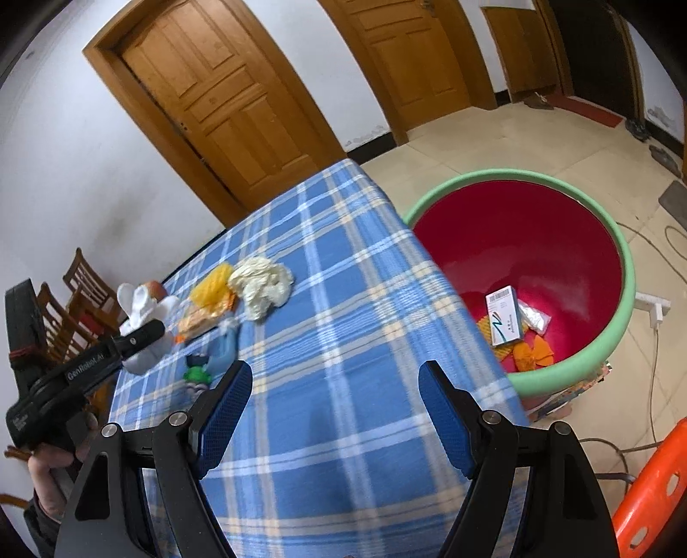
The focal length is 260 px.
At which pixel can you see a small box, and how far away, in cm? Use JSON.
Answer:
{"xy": [505, 315], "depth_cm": 34.7}

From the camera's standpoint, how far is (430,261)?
19.5cm

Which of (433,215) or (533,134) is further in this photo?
(533,134)

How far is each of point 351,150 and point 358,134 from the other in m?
0.122

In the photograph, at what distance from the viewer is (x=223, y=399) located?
8.4cm

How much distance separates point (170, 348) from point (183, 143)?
6.078 ft

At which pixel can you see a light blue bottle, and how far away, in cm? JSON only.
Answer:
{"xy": [223, 348], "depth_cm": 23.7}

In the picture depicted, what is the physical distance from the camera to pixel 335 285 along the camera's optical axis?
0.751 ft

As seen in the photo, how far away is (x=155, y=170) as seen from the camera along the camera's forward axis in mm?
1307

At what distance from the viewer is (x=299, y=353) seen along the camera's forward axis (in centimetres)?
20.2

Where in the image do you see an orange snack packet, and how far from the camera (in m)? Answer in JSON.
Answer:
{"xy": [199, 320], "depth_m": 0.273}

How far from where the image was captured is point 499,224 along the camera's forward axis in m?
0.287

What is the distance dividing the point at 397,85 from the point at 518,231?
6.096 ft

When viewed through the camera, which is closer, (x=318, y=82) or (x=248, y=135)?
(x=318, y=82)

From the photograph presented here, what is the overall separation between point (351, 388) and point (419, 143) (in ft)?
5.897

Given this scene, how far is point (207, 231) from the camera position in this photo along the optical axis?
68.94 inches

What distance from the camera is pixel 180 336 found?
0.287 metres

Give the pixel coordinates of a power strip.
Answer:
(652, 305)

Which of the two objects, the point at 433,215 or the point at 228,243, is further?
the point at 228,243

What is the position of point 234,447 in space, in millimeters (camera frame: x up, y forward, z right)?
(-121, 172, -81)

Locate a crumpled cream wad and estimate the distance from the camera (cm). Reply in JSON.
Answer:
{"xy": [262, 283], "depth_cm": 23.3}

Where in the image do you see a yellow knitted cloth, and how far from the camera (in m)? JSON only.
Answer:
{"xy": [212, 285], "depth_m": 0.269}

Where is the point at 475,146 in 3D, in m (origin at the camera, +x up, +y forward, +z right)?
(0.864, 1.224, 0.808)
